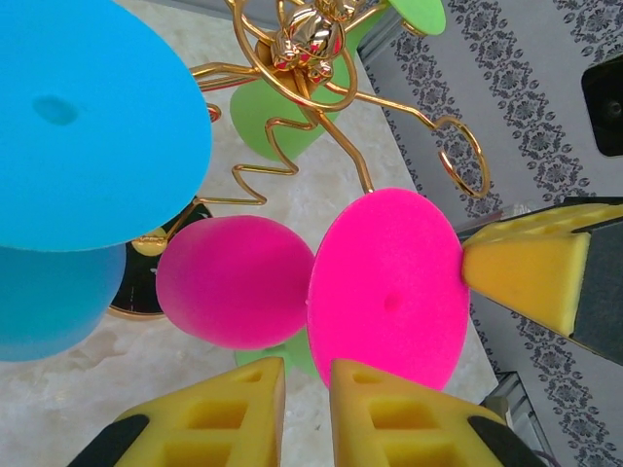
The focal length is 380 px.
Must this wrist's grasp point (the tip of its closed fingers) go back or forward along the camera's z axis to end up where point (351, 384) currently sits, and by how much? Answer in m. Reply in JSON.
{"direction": "back", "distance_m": 0.019}

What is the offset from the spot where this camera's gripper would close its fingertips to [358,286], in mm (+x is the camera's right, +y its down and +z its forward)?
(16, -19, 25)

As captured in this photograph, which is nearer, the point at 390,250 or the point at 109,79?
the point at 109,79

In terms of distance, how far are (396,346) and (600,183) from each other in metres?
0.626

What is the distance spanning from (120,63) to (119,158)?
2.9 cm

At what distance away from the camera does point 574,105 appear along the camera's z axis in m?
0.583

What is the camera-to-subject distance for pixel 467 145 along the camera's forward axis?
71.9 cm

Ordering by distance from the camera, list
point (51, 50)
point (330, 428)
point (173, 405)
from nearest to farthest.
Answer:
point (173, 405)
point (51, 50)
point (330, 428)

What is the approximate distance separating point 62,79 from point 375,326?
0.108 metres

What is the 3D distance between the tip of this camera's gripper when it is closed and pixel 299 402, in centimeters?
37.8

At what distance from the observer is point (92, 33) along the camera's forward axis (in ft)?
0.324

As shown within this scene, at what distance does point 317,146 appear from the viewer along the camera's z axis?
24.07 inches

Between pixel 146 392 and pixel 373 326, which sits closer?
pixel 373 326

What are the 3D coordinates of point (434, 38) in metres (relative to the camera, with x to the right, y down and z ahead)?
(0.251, -0.384, 0.735)

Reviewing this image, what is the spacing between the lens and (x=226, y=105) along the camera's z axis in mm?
528

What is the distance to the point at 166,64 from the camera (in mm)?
107

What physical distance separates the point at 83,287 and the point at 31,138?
0.088 metres

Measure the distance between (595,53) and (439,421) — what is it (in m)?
0.705

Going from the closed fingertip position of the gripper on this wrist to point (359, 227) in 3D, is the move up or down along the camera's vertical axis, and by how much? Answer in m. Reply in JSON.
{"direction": "up", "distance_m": 0.037}

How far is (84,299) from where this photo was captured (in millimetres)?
158

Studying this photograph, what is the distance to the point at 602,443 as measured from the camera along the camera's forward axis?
62.8 cm

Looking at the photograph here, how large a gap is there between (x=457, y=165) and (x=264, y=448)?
0.767m

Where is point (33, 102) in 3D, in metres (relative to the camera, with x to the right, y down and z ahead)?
(-0.062, -0.030, 0.086)

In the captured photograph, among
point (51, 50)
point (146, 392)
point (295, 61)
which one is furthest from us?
point (146, 392)

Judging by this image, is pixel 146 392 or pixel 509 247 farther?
pixel 146 392

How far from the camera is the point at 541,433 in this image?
0.695m

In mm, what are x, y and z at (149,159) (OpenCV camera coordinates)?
(-39, -19, 95)
